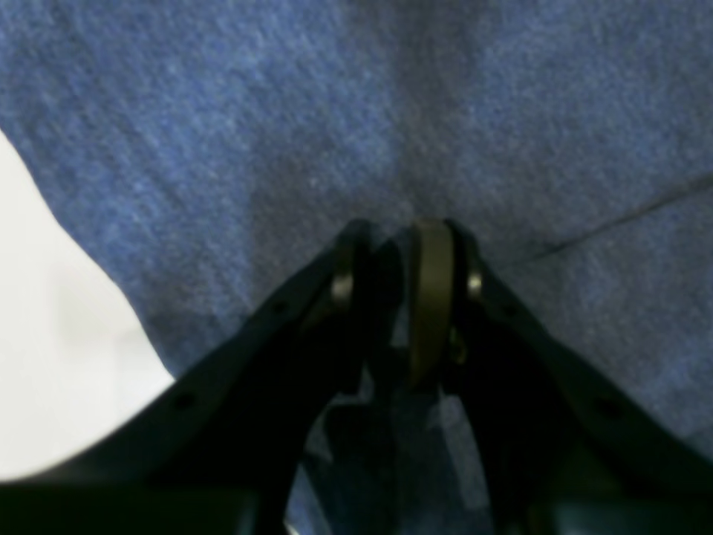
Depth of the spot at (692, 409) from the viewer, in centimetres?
13.2 cm, roughly.
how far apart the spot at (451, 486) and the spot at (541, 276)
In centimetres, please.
approx 7.6 cm
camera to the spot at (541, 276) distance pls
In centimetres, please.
Approximately 12.0 cm.
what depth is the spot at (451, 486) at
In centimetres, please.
13.1 cm.
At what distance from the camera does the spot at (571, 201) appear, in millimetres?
I'd say 115 mm.
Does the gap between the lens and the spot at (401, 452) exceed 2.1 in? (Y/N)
Y
